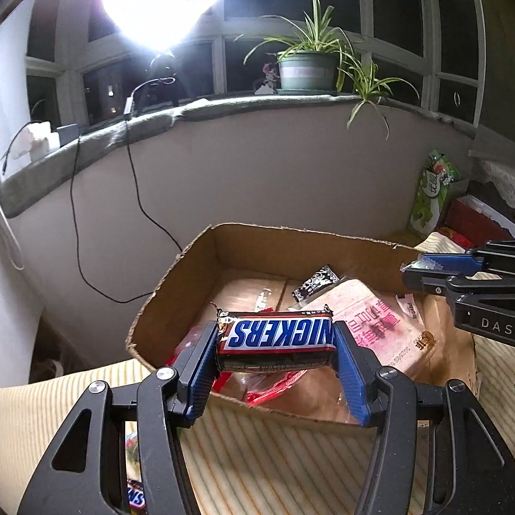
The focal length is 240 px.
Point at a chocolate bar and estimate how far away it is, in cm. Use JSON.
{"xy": [289, 340], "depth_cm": 10.0}
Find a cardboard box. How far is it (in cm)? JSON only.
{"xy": [241, 267], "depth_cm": 28.1}
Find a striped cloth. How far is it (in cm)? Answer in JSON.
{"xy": [254, 460], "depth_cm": 13.5}
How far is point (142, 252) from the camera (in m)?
0.441
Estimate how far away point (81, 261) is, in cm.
37.9
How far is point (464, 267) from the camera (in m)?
0.151
